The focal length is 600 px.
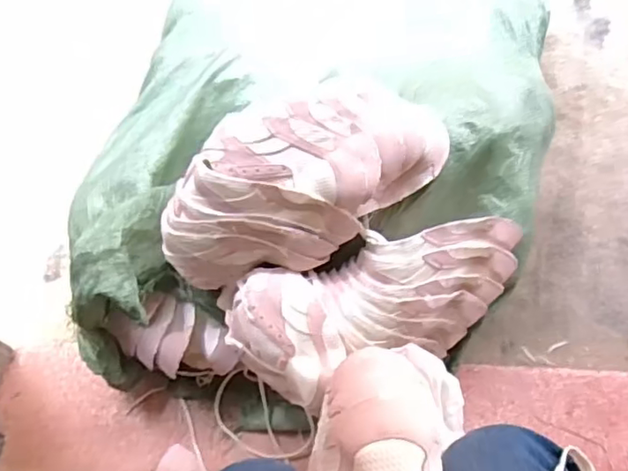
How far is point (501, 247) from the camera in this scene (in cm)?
76.6

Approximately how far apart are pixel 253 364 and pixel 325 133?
312 millimetres

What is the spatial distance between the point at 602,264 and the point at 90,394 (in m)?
0.868

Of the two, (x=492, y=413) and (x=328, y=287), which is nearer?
(x=328, y=287)

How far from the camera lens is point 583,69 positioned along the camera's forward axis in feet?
4.076

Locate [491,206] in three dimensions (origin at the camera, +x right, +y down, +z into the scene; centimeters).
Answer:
(25.5, -4.1, 83.5)

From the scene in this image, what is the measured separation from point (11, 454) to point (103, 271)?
38.2 cm

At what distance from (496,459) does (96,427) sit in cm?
70.3

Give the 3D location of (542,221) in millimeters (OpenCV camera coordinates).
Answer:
(403, -24, 1020)

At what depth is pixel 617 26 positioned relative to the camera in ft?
4.335

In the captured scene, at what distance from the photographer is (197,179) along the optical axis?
2.492ft

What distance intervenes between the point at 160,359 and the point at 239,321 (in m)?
0.148

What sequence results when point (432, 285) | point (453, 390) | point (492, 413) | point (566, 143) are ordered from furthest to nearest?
point (566, 143), point (492, 413), point (432, 285), point (453, 390)

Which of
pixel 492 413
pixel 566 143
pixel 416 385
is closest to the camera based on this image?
pixel 416 385

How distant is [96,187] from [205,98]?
0.206 meters

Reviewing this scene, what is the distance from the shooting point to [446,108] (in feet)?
2.716

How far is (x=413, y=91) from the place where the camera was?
2.821ft

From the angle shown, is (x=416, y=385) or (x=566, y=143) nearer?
(x=416, y=385)

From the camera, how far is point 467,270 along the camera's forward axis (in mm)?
755

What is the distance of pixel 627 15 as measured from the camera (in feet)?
4.390

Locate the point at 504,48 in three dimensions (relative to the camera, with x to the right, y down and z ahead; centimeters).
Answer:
(29.7, -29.3, 91.0)

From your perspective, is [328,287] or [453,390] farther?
[328,287]

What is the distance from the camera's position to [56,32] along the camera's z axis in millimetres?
2283
